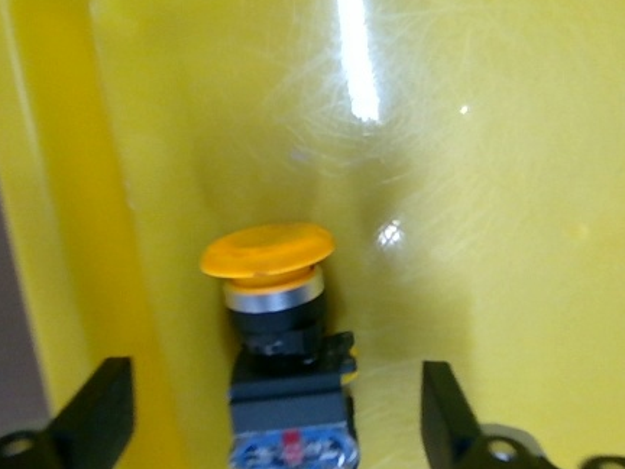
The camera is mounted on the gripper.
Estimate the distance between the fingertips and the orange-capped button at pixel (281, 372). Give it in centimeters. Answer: 0.4 cm, roughly.
